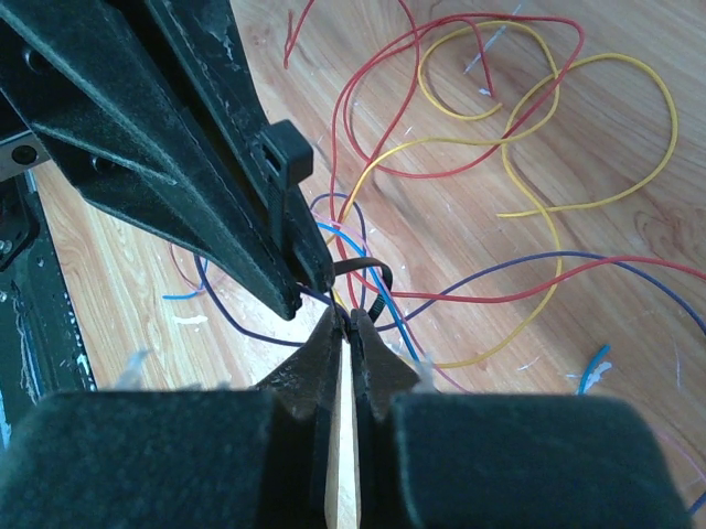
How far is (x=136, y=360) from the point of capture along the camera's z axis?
32.3 cm

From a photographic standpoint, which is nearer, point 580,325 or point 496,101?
point 580,325

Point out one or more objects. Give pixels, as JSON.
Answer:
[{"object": "zip tie", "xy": [286, 148]}]

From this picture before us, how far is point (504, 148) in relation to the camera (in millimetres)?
224

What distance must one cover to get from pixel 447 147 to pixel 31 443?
23.4cm

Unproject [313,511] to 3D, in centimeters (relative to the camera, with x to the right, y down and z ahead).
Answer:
(-0.5, 3.6, 6.1)

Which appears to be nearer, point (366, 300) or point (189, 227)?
point (189, 227)

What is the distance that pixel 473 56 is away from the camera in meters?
0.240

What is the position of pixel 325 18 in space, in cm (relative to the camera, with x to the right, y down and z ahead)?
(-1.7, -16.8, 29.4)

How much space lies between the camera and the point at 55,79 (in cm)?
10.1

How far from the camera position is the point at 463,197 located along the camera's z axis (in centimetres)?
23.0

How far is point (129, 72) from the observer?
77 mm

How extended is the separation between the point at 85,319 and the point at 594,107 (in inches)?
15.60

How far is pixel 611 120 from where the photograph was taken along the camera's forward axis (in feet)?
0.666

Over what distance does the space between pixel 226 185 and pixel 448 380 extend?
169mm

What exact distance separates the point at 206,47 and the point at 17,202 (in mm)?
471

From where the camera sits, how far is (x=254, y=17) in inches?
12.91
